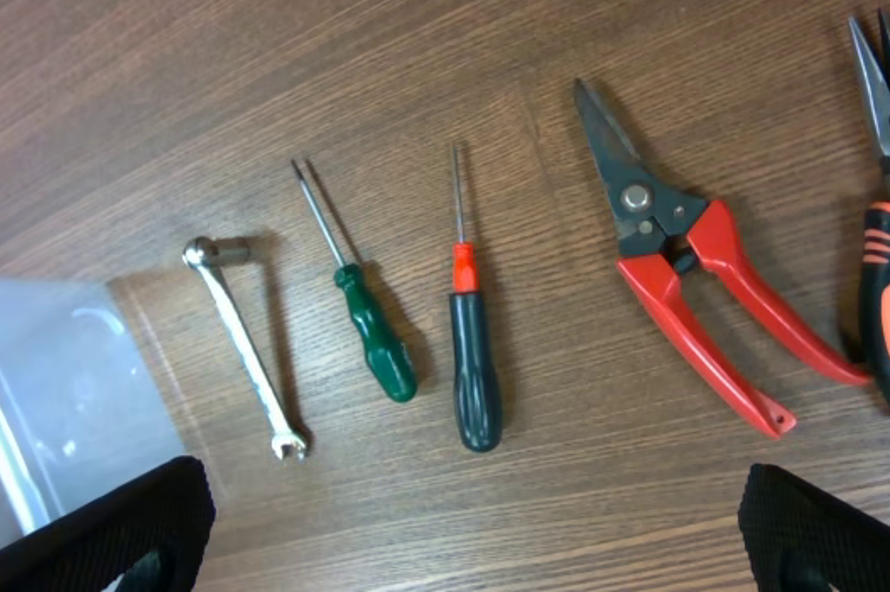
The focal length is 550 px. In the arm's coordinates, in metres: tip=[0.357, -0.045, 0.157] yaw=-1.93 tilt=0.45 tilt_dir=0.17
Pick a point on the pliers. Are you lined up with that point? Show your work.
Pliers: pixel (661, 215)
Spot straight below the gripper: (561, 345)
Offset right in the picture ≈ 0.042 m
Offset up in the picture ≈ 0.059 m
Picture right, in the arm's axes = (cos(yaw), sin(yaw)) = (cos(-1.93), sin(-1.93)) = (-0.352, -0.936)
Picture up, in the arm's axes = (-sin(yaw), cos(yaw)) = (0.936, -0.352)
Move = offset right * picture right + offset up * picture up = 0.042 * (-0.352, -0.936) + 0.059 * (0.936, -0.352) = (0.040, -0.060) m
Goal = tip + move = (0.357, -0.045) + (0.040, -0.060) = (0.397, -0.105) m
Length of the move = sqrt(0.040^2 + (-0.060)^2) = 0.072 m
Lined up (within 0.02 m)? 0.072 >= 0.02, so no
